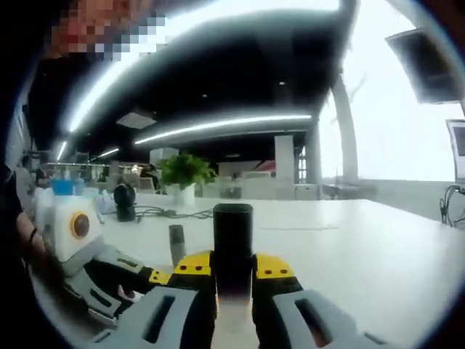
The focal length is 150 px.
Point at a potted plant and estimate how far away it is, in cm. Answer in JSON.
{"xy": [184, 170], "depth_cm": 80.4}
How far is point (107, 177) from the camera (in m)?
3.490
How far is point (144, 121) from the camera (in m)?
3.180
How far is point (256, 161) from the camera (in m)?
5.096
